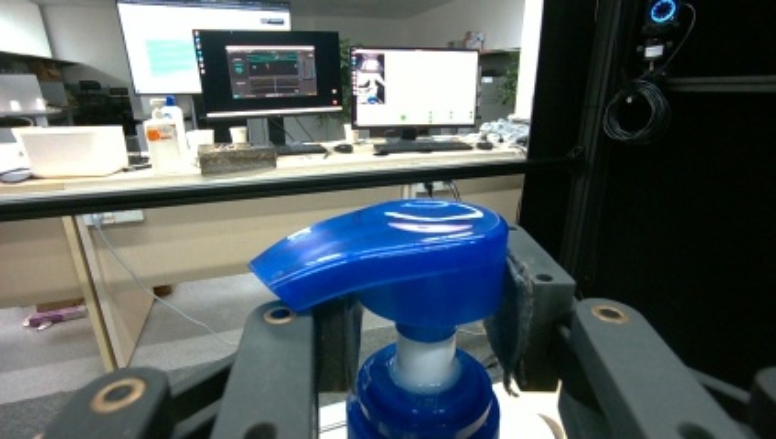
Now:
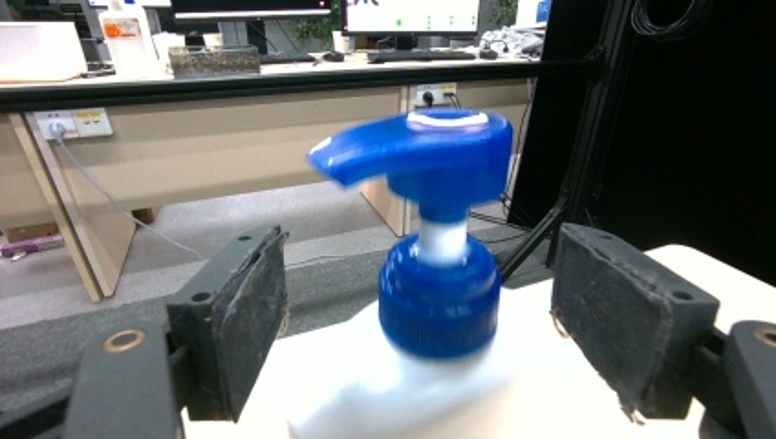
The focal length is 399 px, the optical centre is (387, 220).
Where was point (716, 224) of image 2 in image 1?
[702, 312]
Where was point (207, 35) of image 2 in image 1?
[233, 128]
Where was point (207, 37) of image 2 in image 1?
[233, 130]
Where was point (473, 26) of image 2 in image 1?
[471, 119]
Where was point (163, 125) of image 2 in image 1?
[188, 211]
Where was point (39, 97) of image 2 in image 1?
[89, 202]
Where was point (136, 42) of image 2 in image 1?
[172, 144]
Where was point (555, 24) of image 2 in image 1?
[539, 125]
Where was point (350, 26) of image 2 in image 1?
[359, 121]
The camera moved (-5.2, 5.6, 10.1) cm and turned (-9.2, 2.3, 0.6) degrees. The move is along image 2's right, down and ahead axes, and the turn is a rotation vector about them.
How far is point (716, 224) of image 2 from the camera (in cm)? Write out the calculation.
Match in image 1: (702, 312)
Lens distortion: small
With the camera's turn undone = (702, 312) rotated by (9.2, -2.3, -0.6) degrees = (671, 242)
Shift in x = 671 - 716 = -45 px
Pixels from centre = 671 - 387 = 284 px
Depth = (focal length * move right - pixels from centre * move ahead) / shift = (399 * (-5.2) - 284 * 10.1) / (-45) = (-2074.8 - 2868.4) / (-45) = -4943.2 / (-45) = 109.8 cm
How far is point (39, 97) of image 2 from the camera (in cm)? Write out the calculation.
Match in image 1: (89, 202)
Lens distortion: small
With the camera's turn undone = (89, 202) rotated by (9.2, -2.3, -0.6) degrees = (56, 139)
Shift in y = 139 - 97 = 42 px
Pixels from centre = 139 - 220 = -81 px
Depth = (focal length * move down - pixels from centre * move ahead) / shift = (399 * 5.6 - (-81) * 10.1) / 42 = (2234.4 - (-818.1)) / 42 = 3052.5 / 42 = 72.7 cm
